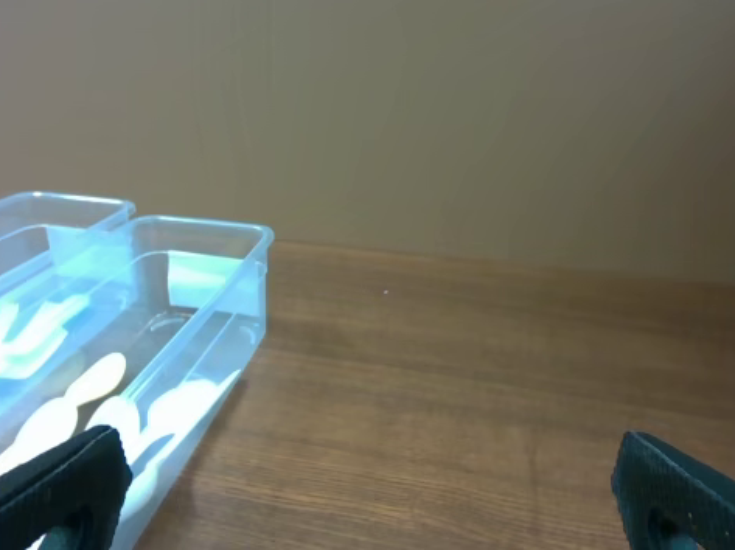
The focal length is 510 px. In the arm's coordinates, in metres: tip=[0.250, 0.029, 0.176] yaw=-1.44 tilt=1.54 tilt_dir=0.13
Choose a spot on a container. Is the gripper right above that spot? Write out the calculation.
Container: at (142, 288)
Spot straight below the gripper: below the picture
Gap right in the picture ≈ -0.211 m
Gap up in the picture ≈ 0.348 m
Picture right, in the arm's axes = (cos(yaw), sin(yaw)) = (cos(-1.44), sin(-1.44)) = (0.130, -0.991)
Picture up, in the arm's axes = (-sin(yaw), cos(yaw)) = (0.991, 0.130)
Move = gap right × picture right + gap up × picture up = -0.211 × (0.130, -0.991) + 0.348 × (0.991, 0.130) = (0.317, 0.254) m
Goal = tip + move = (0.250, 0.029) + (0.317, 0.254) = (0.567, 0.283) m
Distance to move = √(0.317² + 0.254²) = 0.406 m
Lined up (within 0.02 m)? 0.406 ≥ 0.02, so no
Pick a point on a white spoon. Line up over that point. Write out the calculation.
White spoon: at (48, 428)
Spot straight below the gripper: below the picture
Gap right in the picture ≈ -0.207 m
Gap up in the picture ≈ 0.181 m
Picture right, in the arm's axes = (cos(yaw), sin(yaw)) = (cos(-1.44), sin(-1.44)) = (0.130, -0.991)
Picture up, in the arm's axes = (-sin(yaw), cos(yaw)) = (0.991, 0.130)
Move = gap right × picture right + gap up × picture up = -0.207 × (0.130, -0.991) + 0.181 × (0.991, 0.130) = (0.152, 0.229) m
Goal = tip + move = (0.250, 0.029) + (0.152, 0.229) = (0.402, 0.258) m
Distance to move = √(0.152² + 0.229²) = 0.275 m
Lined up before moving (within 0.02 m)? 0.275 ≥ 0.02, so no
